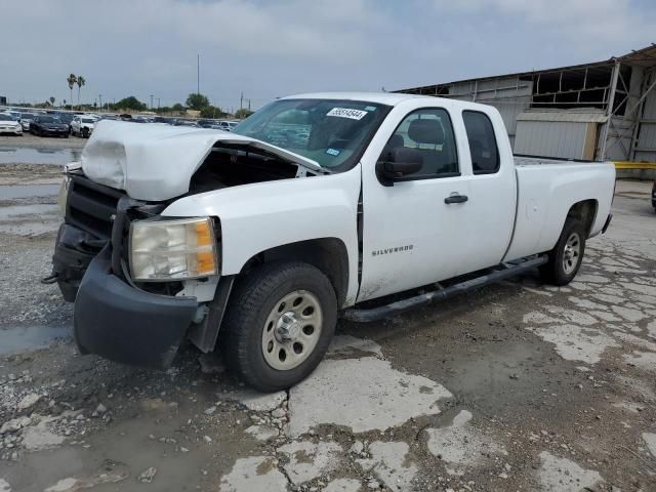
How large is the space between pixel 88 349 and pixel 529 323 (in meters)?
3.76

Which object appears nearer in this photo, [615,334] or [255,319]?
[255,319]

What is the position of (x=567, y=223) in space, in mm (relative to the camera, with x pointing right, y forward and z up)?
(2606, 5898, 240)

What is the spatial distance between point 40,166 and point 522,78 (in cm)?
2009

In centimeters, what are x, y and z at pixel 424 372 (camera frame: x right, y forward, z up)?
(69, 386, -90)

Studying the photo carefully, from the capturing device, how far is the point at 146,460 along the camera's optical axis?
2750 millimetres

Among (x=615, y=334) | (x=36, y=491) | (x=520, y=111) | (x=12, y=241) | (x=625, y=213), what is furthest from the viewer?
(x=520, y=111)

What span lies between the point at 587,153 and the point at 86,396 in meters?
22.5

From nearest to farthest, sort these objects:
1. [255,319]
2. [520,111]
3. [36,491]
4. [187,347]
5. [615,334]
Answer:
[36,491] → [255,319] → [187,347] → [615,334] → [520,111]

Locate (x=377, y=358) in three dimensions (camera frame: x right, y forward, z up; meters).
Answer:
(0.37, 4.03, -0.84)

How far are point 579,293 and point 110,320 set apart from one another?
501 centimetres

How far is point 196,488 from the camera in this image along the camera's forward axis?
101 inches

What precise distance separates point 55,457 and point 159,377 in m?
0.87

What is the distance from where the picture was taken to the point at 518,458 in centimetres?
292

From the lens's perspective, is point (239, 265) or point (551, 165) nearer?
point (239, 265)

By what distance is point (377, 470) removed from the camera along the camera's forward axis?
2758 millimetres

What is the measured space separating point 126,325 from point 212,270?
20.3 inches

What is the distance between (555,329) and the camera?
485 cm

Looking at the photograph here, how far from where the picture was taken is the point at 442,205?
410 cm

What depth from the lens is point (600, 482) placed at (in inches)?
109

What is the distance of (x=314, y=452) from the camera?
288 cm

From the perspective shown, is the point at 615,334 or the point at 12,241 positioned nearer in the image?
the point at 615,334

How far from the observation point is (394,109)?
3.93 m
